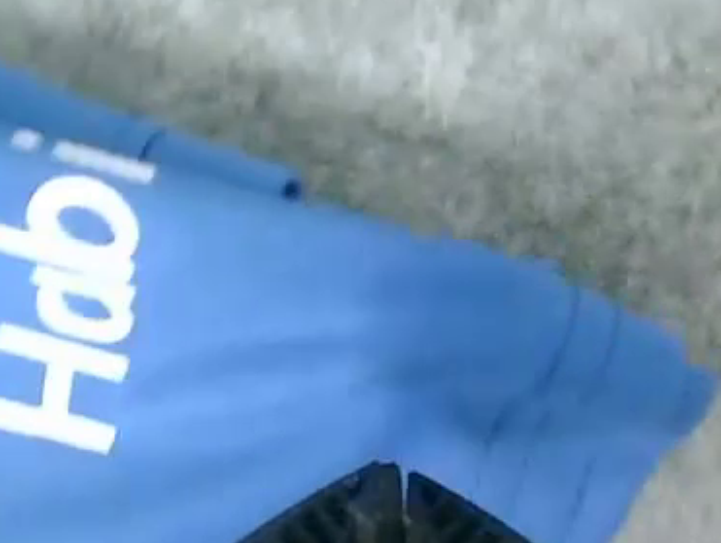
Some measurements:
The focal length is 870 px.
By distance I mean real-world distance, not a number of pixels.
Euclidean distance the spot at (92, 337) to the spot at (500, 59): 3 inches.
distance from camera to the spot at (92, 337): 5 inches.
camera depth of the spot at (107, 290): 5 inches.
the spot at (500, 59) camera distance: 5 inches.
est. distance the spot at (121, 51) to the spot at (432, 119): 2 inches.
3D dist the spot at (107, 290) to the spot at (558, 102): 3 inches.
